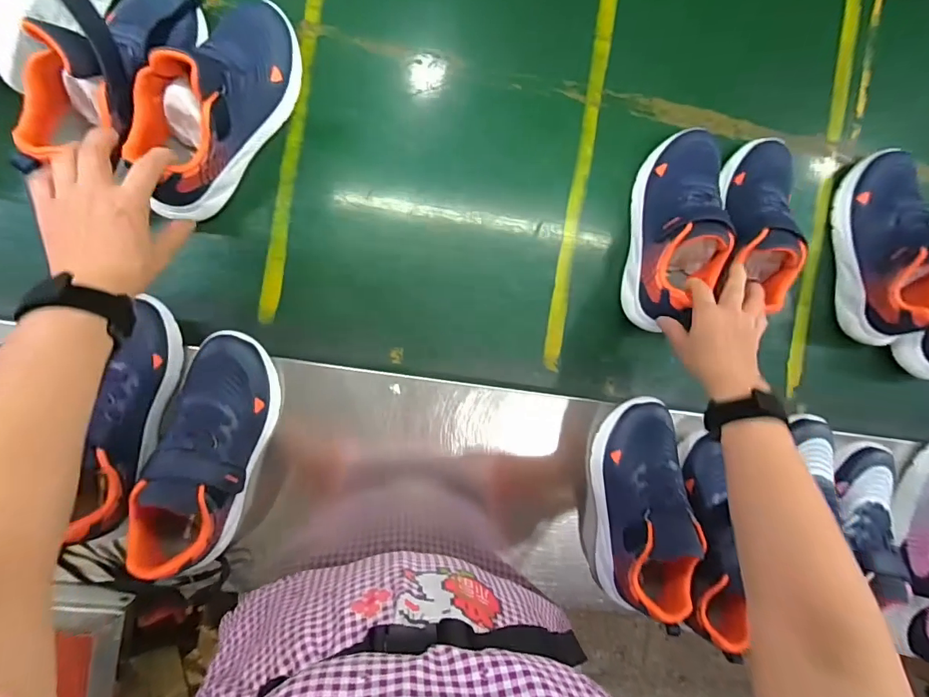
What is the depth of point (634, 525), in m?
0.490
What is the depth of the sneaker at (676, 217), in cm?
56.4
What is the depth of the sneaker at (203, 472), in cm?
46.6
